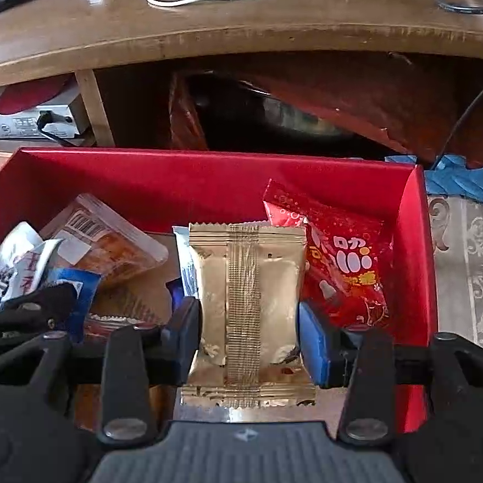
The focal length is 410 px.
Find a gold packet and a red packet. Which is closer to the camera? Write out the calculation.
Gold packet: pixel (249, 266), depth ≈ 14.4 cm
Red packet: pixel (347, 256), depth ≈ 21.5 cm
Comparison: 14.4 < 21.5
Closer to the camera: gold packet
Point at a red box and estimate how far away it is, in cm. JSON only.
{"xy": [157, 189], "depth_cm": 26.7}
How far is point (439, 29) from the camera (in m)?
0.210
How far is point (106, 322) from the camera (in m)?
0.224
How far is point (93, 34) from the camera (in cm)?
25.9
